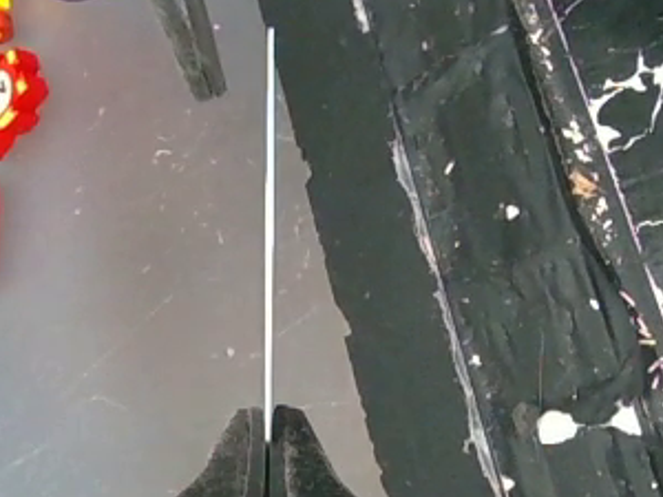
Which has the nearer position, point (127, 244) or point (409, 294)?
point (409, 294)

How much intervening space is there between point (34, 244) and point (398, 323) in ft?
0.940

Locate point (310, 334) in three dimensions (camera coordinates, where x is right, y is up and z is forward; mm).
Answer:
(-11, -42, 423)

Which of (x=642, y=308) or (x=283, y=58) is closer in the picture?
(x=642, y=308)

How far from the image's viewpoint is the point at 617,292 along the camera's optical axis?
0.343 m

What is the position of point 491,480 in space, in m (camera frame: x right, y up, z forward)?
(0.067, -0.097, 0.359)

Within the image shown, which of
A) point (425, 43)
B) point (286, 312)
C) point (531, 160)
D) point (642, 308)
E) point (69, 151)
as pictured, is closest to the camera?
point (642, 308)

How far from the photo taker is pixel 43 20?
581mm

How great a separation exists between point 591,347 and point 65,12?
1.325ft

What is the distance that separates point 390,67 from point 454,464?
184mm

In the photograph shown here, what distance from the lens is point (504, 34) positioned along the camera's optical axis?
38.3cm

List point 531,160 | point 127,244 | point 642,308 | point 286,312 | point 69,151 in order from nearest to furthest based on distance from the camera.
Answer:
1. point 642,308
2. point 531,160
3. point 286,312
4. point 127,244
5. point 69,151

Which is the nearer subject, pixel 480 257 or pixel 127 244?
pixel 480 257

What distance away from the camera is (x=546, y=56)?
1.215ft

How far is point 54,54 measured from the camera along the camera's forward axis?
57.1 cm

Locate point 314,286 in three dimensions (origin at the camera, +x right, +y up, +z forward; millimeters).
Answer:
(-8, -19, 425)

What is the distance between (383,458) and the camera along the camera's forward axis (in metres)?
0.391

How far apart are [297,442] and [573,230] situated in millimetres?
258

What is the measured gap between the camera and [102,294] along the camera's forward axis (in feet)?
1.701

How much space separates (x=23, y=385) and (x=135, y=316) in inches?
4.74

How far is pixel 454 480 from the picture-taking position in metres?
0.369

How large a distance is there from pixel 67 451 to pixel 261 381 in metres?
0.167

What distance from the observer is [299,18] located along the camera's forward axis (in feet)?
1.466
